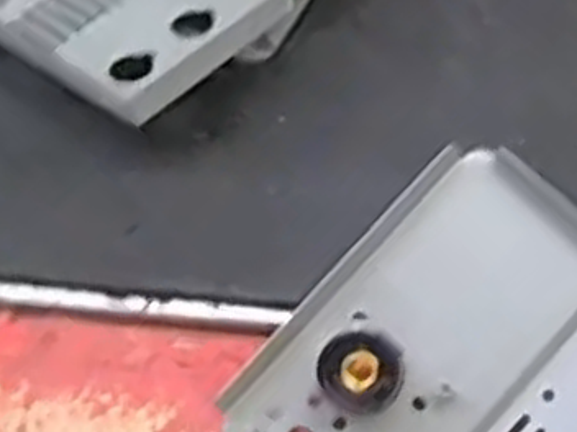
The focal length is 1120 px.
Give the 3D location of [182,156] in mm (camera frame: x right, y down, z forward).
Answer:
(-45, -26, 518)

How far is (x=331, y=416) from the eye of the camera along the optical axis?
43.0 cm

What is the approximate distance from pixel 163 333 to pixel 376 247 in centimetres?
10.3

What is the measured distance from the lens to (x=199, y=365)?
474 millimetres

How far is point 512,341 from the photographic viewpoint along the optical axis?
0.427 metres

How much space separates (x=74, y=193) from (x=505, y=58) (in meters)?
0.199

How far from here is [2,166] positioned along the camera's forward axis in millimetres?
532

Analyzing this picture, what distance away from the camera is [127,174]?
1.700 ft

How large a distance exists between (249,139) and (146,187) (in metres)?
0.049

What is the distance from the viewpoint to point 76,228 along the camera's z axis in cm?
50.9

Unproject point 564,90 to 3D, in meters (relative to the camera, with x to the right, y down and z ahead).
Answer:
(0.120, -0.055, 0.479)

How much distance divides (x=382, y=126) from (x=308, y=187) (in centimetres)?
4.2

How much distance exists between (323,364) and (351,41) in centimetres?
17.1

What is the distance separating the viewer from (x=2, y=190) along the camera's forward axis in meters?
0.526

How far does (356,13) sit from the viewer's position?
528 millimetres

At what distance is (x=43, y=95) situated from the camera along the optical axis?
1.782 ft

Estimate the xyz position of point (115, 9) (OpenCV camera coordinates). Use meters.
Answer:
(-0.075, -0.093, 0.537)
